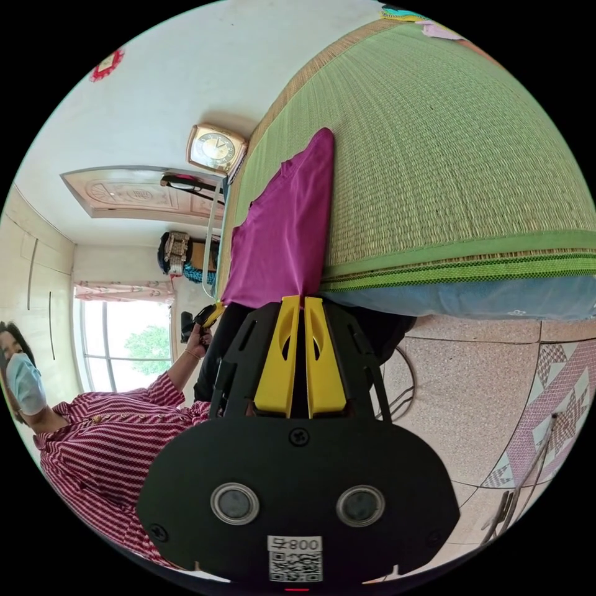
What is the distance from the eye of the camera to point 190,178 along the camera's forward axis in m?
1.08

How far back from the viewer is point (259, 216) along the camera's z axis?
0.48m

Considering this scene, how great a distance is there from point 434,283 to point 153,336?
3.84 meters

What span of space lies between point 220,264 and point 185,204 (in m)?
1.32

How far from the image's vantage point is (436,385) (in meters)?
0.53

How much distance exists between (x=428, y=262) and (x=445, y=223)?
0.131 ft

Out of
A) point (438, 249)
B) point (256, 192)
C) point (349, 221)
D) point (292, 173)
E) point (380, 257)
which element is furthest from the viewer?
point (256, 192)

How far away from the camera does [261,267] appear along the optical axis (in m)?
0.41

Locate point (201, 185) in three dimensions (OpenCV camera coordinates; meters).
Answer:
(-0.839, -0.985, 1.149)

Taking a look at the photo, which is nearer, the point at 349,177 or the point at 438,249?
the point at 438,249

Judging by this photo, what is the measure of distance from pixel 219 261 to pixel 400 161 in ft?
3.67

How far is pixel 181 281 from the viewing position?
8.873ft

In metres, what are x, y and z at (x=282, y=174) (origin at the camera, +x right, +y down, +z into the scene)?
(-0.044, -0.323, 0.372)

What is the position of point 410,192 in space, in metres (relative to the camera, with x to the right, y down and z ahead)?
(0.115, -0.114, 0.138)

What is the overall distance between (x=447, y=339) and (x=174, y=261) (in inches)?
111.77

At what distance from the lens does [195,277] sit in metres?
2.56

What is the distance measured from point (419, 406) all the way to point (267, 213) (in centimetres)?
93.4

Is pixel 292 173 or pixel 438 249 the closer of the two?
pixel 438 249

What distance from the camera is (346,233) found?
208 mm

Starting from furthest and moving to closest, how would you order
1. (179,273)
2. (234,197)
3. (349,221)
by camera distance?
(179,273), (234,197), (349,221)

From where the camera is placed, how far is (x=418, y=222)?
133 mm

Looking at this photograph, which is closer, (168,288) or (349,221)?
(349,221)

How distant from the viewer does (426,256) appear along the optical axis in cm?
12.8
